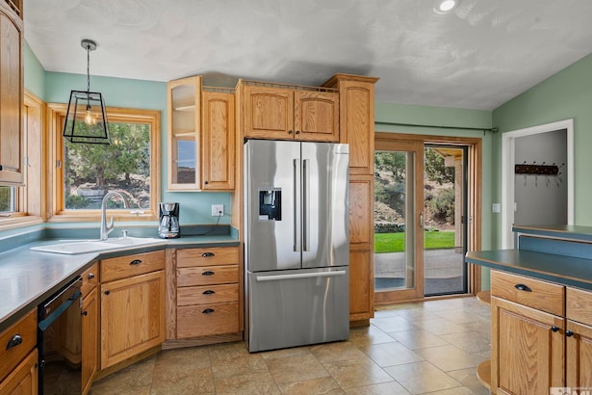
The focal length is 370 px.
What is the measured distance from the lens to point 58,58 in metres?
3.07

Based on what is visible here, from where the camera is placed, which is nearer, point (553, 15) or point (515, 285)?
point (515, 285)

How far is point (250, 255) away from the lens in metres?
3.01

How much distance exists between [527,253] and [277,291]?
1.84 meters

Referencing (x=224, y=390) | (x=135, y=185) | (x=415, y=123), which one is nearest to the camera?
(x=224, y=390)

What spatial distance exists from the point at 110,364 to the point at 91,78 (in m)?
2.45

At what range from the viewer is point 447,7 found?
2.76 meters

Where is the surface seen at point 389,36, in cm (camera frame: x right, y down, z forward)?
(79, -136, 307)

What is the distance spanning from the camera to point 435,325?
3630 mm

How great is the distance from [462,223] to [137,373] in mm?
3993

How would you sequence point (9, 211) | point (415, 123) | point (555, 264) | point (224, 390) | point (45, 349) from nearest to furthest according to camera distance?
point (45, 349) → point (555, 264) → point (224, 390) → point (9, 211) → point (415, 123)

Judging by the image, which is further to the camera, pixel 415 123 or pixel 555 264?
pixel 415 123

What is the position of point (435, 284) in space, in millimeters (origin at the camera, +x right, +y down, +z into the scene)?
(1794, 1120, 4676)

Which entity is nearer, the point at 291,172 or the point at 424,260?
the point at 291,172

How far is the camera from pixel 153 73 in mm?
3397

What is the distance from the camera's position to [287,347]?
3.09 m

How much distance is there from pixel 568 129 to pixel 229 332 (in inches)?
154

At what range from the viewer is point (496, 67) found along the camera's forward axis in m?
3.73

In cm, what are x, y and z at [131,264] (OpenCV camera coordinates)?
(-122, 50, 273)

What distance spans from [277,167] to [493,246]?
3190 mm

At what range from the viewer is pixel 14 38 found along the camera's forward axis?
193 cm

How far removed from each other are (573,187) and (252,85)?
3355 millimetres

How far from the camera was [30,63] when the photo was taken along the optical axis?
9.49 feet
